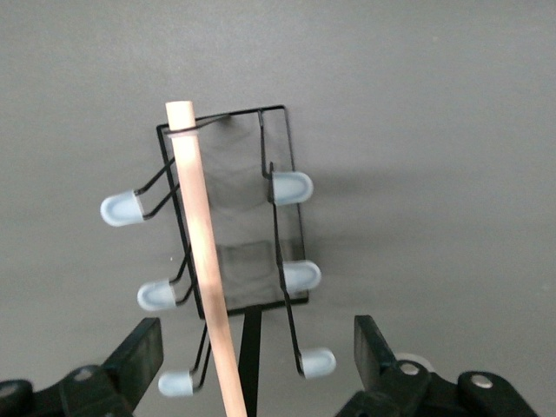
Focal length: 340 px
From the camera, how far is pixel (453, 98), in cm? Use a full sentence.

The estimated depth of pixel (453, 98) from the camera is 34.8 centimetres.

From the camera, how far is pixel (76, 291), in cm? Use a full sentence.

The estimated depth of pixel (76, 291) from the camera is 39.0 centimetres.

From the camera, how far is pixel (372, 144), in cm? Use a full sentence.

The estimated depth of pixel (372, 144) from the camera is 35.8 centimetres.

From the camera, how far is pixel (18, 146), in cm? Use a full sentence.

The estimated depth of pixel (18, 146) from the camera is 34.1 centimetres.

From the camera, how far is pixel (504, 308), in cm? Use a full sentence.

The estimated depth of pixel (504, 308) from the camera is 42.4 centimetres.

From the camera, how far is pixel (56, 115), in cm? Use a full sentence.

The estimated depth of pixel (56, 115) from the camera is 33.4 centimetres.

